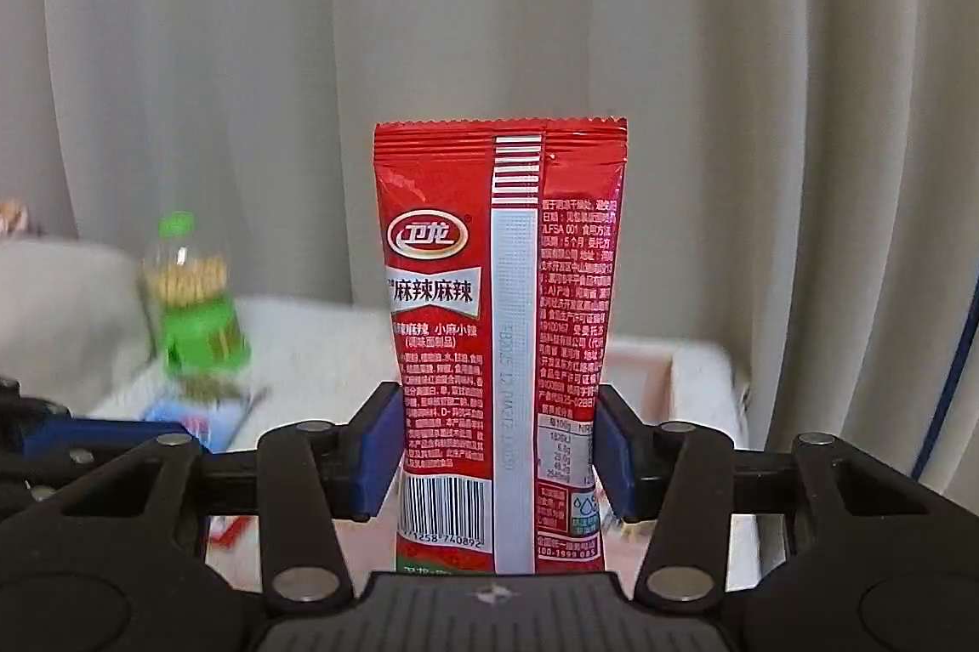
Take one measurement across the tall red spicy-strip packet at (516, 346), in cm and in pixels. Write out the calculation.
Physical span ≈ 4.0 cm
Edges: (395, 346), (604, 346)
Apparent span = 604 - 395 = 209 px
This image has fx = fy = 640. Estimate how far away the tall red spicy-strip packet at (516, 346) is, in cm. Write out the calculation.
Distance = focal length · physical span / apparent span = 640 · 4.0 / 209 = 12.2 cm
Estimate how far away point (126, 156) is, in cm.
63.9
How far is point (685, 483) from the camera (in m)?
0.077
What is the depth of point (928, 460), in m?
0.475
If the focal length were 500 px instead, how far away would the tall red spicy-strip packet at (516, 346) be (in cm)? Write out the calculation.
Distance = focal length · physical span / apparent span = 500 · 4.0 / 209 = 9.6 cm
